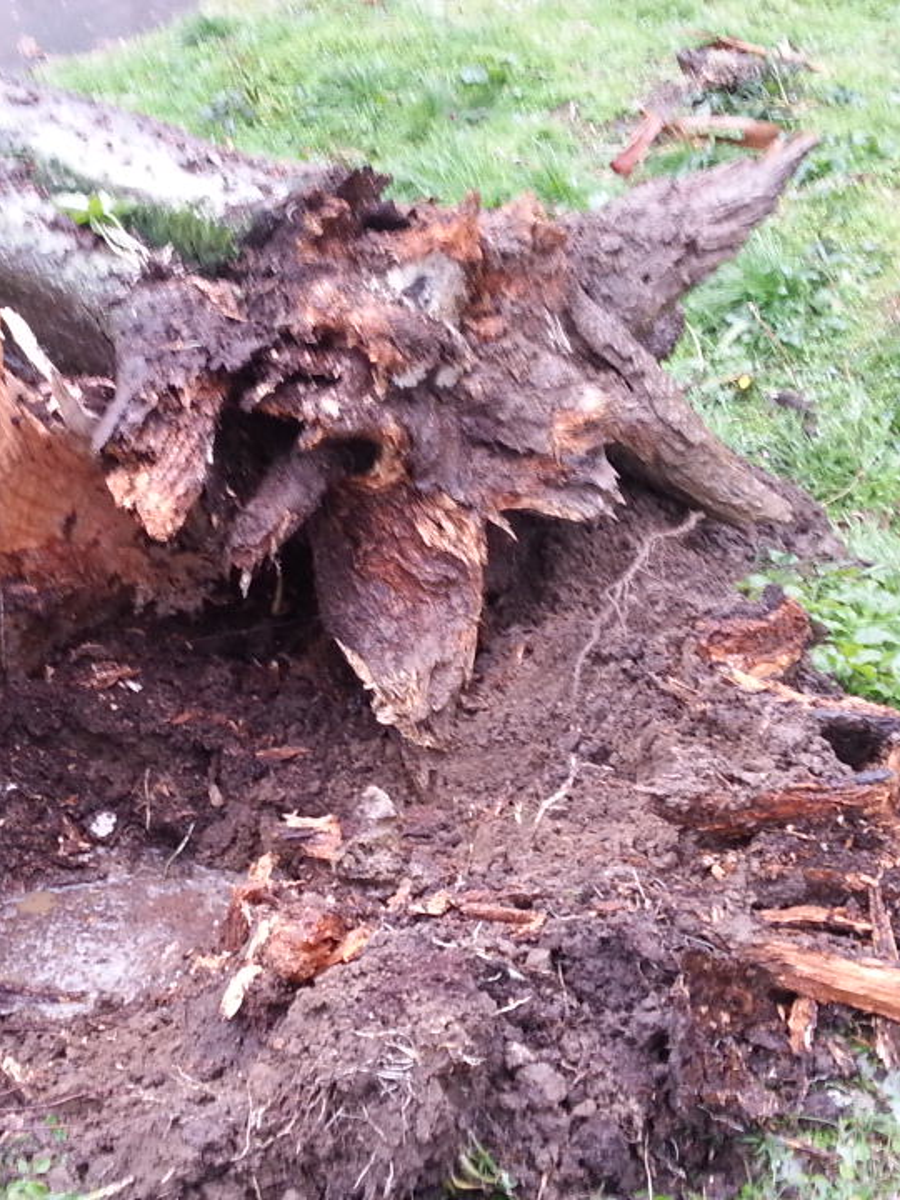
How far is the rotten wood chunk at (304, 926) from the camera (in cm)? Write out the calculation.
Opposite edges: (318, 892), (224, 1020)
Actual size ≈ 27.6 cm
Size in the image = √((318 − 224)² + (1020 − 892)²) = 159 px
Focal length ≈ 1370 px
Depth = focal length × actual size ÷ size in the image = 1370 × 27.6 ÷ 159 = 237.8 cm
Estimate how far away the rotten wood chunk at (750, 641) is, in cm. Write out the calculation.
Opposite edges: (704, 657), (810, 616)
Actual size ≈ 23.2 cm
Size in the image = √((810 − 704)² + (657 − 616)²) = 114 px
Depth = focal length × actual size ÷ size in the image = 1370 × 23.2 ÷ 114 = 278.8 cm
